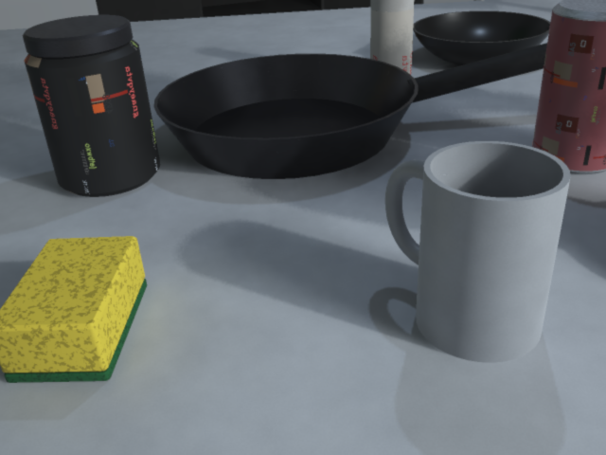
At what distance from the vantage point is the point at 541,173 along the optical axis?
1.031ft

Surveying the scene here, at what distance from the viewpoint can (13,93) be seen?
759 millimetres

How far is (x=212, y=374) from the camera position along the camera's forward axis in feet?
1.044

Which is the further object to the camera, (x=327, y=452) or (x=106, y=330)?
(x=106, y=330)

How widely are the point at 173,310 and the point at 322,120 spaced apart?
0.995ft

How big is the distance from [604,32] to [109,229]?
37.5 cm

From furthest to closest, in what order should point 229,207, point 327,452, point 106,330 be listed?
point 229,207 > point 106,330 > point 327,452

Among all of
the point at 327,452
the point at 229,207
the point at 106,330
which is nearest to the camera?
the point at 327,452

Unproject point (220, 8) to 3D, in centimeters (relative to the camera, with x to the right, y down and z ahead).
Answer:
(-29.7, -78.4, 221.6)

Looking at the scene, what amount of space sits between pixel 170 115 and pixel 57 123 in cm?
12.8

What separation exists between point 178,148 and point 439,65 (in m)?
0.356

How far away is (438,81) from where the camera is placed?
1.872 feet

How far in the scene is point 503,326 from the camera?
12.02 inches

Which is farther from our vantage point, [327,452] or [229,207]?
[229,207]

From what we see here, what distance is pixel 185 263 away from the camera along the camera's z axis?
410 millimetres

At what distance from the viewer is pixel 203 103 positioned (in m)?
0.631

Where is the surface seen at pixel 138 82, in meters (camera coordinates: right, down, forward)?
(-0.128, -0.112, 0.481)

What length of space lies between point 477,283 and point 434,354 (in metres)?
0.051

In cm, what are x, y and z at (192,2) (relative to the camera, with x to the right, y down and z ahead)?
(-32.2, -65.5, 180.2)

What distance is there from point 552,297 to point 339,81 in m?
0.370

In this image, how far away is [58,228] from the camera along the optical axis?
1.503 feet

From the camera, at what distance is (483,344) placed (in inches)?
12.27
